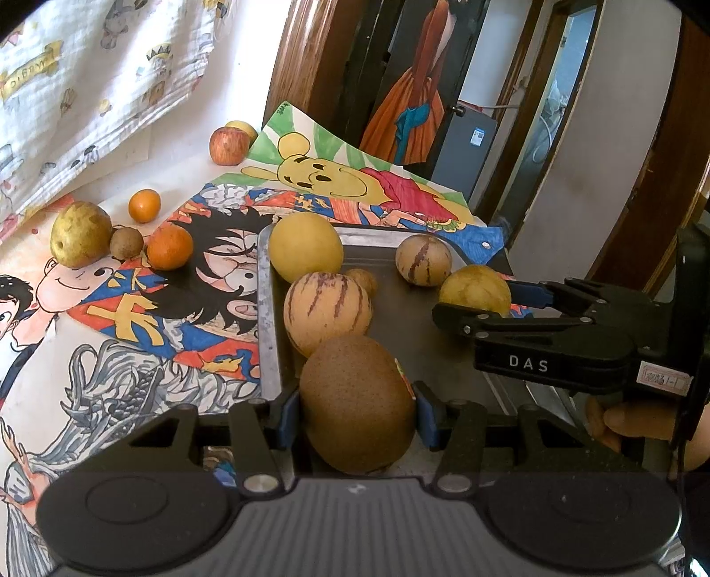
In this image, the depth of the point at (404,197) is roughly 49.7 cm.
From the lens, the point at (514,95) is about 176.6 cm away.
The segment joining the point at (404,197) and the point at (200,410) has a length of 44.2 cm.
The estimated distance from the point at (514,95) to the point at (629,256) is 179.7 cm.
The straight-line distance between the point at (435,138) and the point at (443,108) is 14.0 cm.
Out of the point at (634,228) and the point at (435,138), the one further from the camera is the point at (435,138).
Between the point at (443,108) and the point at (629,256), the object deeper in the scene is the point at (443,108).
